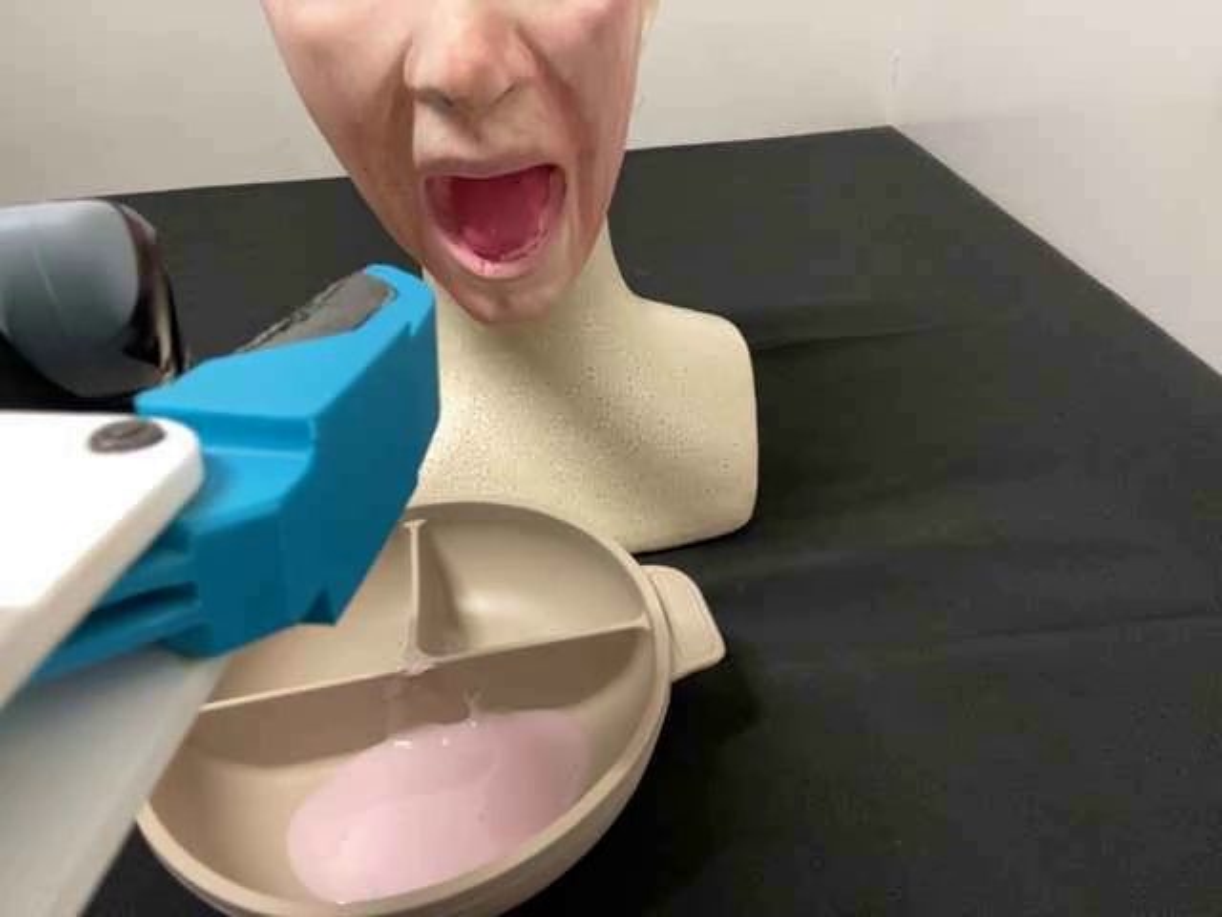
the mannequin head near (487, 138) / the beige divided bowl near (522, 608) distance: 18.5 centimeters.
